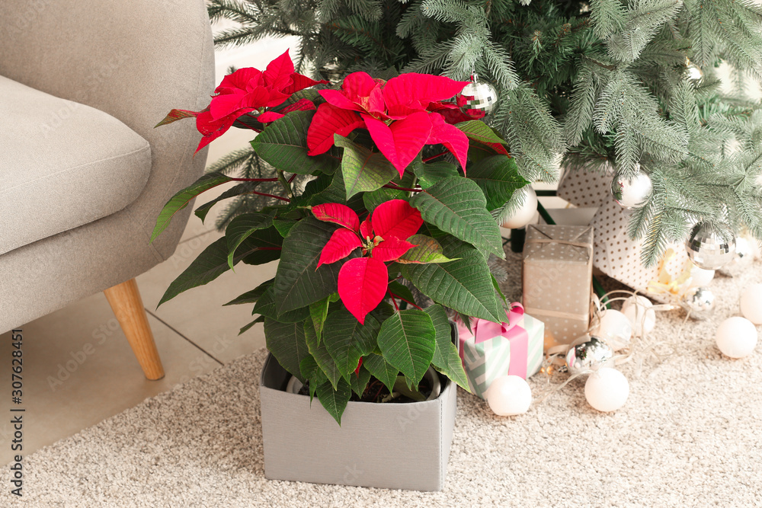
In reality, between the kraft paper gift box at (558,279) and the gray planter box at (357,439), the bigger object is the gray planter box.
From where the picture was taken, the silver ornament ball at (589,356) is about 1.46 m away.
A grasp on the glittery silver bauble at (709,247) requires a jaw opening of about 0.08 m.
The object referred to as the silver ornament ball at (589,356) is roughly 0.08 m long.
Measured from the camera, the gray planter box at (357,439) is 1.28 m away.
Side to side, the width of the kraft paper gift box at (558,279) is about 0.11 m.
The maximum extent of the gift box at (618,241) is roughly 0.30 m.
